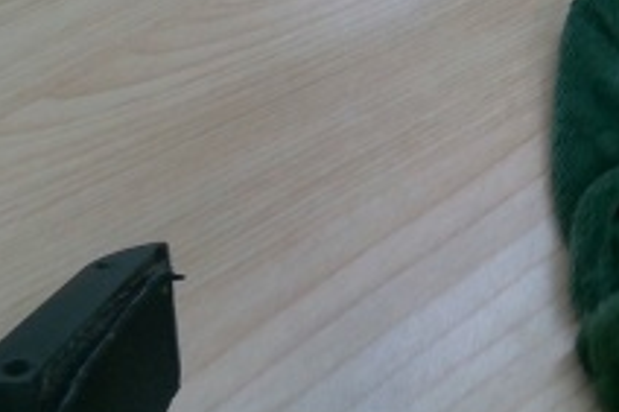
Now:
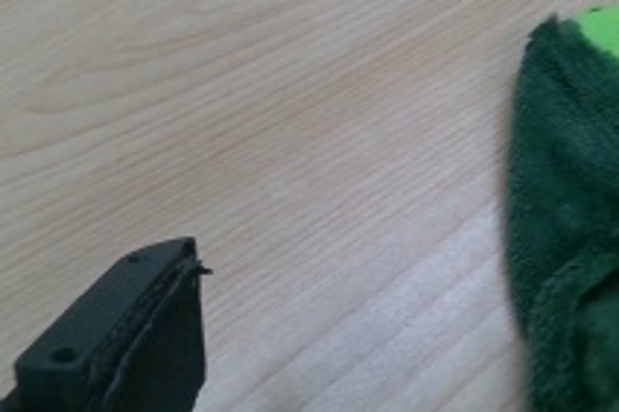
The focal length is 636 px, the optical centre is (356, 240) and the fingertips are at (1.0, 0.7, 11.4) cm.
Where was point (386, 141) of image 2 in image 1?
[447, 83]
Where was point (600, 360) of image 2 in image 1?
out of view
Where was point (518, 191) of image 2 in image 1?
[562, 121]
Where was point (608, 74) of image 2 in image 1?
out of view
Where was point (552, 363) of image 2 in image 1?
[593, 256]
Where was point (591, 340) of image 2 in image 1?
out of view
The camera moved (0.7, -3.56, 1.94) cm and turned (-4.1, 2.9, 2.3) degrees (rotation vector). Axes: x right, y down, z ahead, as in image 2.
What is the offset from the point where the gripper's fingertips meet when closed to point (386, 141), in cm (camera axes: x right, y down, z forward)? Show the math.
Match in image 1: (447, 83)
Lens distortion: small
Corrected for the turn = (447, 83) rotated by (4.1, -2.9, -2.3) degrees = (409, 32)
Parallax in y = 32 − 141 = -109 px
Pixels from centre = 32 − 240 = -208 px
Depth = (focal length × move down − pixels from centre × move ahead) / parallax = (636 × (-3.56) − (-208) × 1.94) / (-109) = (-2264.16 − (-403.52)) / (-109) = -1860.64 / (-109) = 17.1 cm
Right of the camera = (x − centre x) × depth / focal length = (386 − 356) × 17.1 / 636 = 0.8 cm
Down from the camera = (y − centre y) × depth / focal length = (141 − 240) × 17.1 / 636 = -2.7 cm
From the fingertips = (right, down, depth) − fingertips = (0.8, -2.7, 17.1) − (1.0, 0.7, 11.4) = (-0.2, -3.4, 5.7) cm
Between the fingers? no
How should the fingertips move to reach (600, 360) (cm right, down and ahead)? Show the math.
Match in image 1: out of view, so can't triangulate
Depth ≈ 14.0 cm
Right of the camera = (x − centre x) × depth / focal length = (600 − 356) × 14.0 / 636 = 5.4 cm
Down from the camera = (y − centre y) × depth / focal length = (360 − 240) × 14.0 / 636 = 2.6 cm
From the fingertips = (right, down, depth) − fingertips = (5.4, 2.6, 14.0) − (1.0, 0.7, 11.4) = (4.4, 1.9, 2.6) cm
Between the fingers? no
